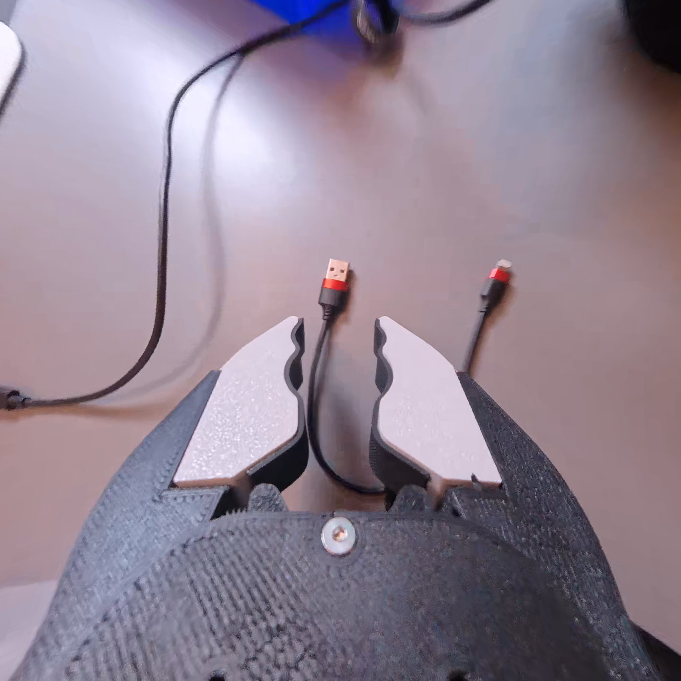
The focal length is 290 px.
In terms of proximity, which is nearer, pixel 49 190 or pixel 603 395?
pixel 603 395

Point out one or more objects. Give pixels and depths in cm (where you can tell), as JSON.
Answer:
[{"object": "blue bin", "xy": [305, 15], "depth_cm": 18.6}, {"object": "longer black braided cable", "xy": [162, 258]}, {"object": "pale grey counter", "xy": [479, 166], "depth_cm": 17.5}]

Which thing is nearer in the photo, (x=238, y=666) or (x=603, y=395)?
(x=238, y=666)

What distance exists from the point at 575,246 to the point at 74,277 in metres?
0.306

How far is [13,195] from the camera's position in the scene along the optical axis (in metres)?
0.191

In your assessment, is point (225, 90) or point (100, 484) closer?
point (100, 484)

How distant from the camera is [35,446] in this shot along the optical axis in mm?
170

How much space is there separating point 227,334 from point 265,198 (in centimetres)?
8.9

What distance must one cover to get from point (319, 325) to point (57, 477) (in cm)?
17.7

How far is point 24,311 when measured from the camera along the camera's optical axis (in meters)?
0.181

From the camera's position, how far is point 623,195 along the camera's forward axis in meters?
0.167

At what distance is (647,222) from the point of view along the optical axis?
0.164 m

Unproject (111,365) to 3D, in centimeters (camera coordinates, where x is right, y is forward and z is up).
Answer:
(-13.9, 17.4, -1.5)

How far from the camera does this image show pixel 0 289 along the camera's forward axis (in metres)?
0.184

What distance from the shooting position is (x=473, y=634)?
40mm

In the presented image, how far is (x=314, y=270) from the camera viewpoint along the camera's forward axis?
174 mm

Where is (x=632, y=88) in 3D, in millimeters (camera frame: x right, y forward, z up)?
(179, 175, 154)

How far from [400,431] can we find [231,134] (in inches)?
8.46
